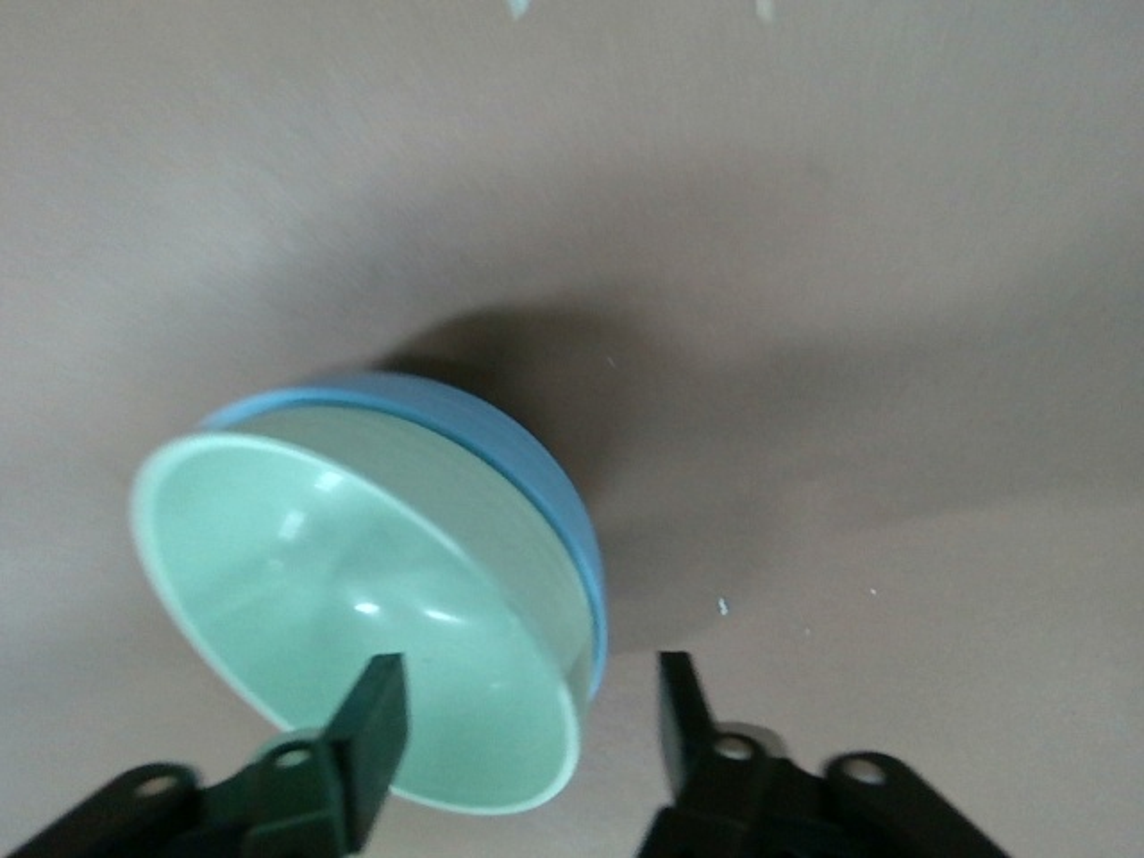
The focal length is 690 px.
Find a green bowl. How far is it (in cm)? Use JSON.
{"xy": [311, 540], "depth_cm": 22.5}
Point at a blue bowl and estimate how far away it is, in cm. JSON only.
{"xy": [419, 401], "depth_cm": 17.5}
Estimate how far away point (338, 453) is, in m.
0.148
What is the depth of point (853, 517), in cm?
21.2
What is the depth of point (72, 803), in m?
0.390
